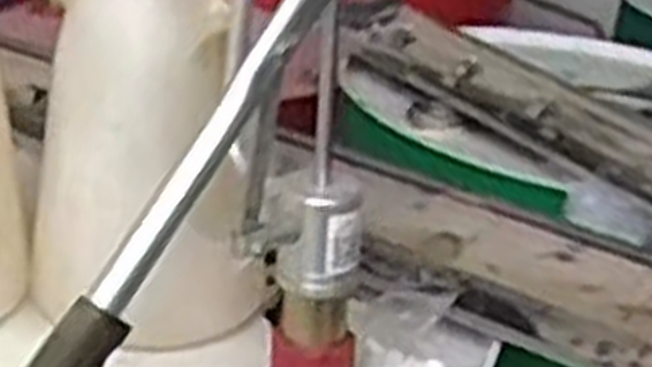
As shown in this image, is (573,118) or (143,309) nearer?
(143,309)

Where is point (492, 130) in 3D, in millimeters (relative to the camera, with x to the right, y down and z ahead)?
(174, -56, 1349)

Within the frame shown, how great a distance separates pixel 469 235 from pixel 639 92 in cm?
57.4

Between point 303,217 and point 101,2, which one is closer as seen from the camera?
point 303,217

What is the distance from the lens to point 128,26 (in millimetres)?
852

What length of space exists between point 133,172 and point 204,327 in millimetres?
124

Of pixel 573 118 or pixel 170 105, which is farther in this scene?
pixel 573 118

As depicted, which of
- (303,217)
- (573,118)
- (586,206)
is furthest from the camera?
(573,118)

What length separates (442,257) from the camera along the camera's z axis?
1.06 m

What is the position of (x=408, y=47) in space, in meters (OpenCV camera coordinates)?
(0.098, -0.163, 1.530)

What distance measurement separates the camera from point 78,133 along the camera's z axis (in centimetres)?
91.1

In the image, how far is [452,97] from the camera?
1.39 metres

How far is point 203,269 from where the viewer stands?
0.89 meters

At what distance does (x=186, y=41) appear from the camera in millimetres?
855

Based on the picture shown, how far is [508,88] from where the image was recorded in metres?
1.45

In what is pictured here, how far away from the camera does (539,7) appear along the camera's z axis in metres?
2.52

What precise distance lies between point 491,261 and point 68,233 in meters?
0.34

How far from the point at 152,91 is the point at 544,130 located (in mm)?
603

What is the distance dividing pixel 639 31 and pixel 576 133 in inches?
24.37

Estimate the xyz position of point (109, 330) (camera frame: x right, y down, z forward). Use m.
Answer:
(-0.119, 0.081, 0.697)

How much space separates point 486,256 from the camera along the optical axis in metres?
1.04

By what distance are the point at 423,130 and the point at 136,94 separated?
58.4cm

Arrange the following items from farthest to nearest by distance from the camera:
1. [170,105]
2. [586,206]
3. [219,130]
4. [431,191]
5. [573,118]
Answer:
[573,118]
[586,206]
[431,191]
[170,105]
[219,130]
